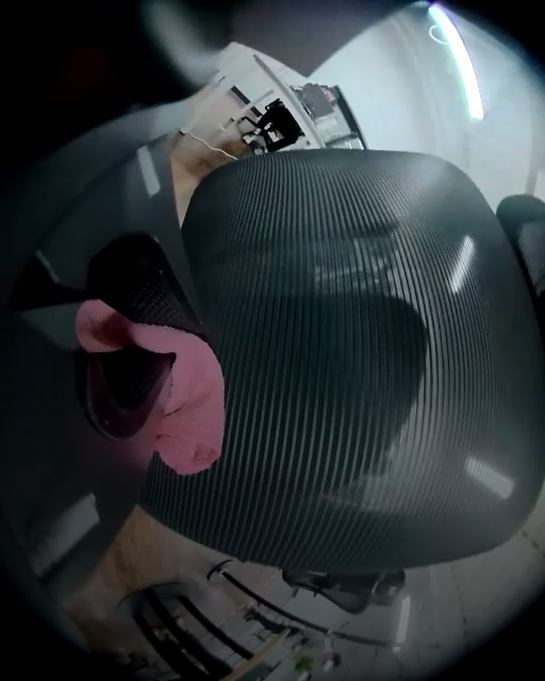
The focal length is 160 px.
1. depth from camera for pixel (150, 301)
Around 2.7 inches.
